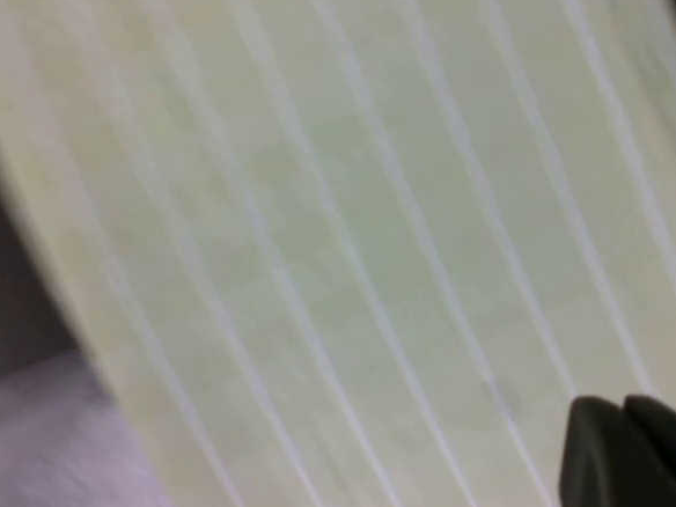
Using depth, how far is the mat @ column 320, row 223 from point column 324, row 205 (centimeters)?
~1.1 centimeters
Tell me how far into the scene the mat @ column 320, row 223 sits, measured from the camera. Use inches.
About 15.9 inches.
